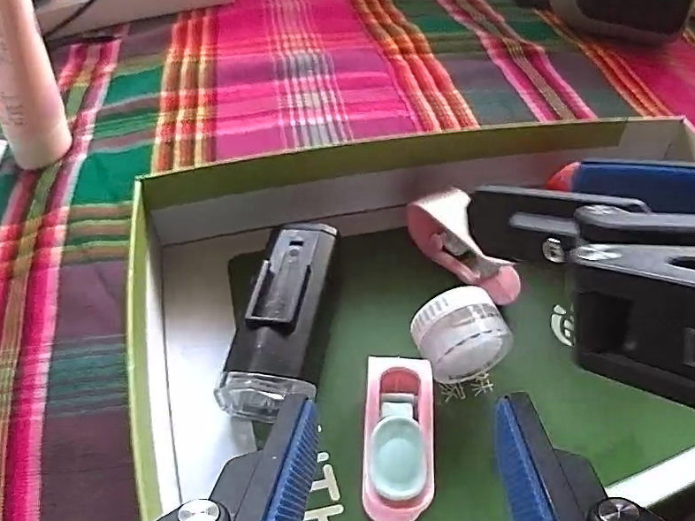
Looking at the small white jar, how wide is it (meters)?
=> 0.027 m
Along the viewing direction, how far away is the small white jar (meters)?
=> Its depth is about 0.157 m.
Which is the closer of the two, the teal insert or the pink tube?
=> The teal insert, it seems.
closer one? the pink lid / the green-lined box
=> It looks like the green-lined box is nearer.
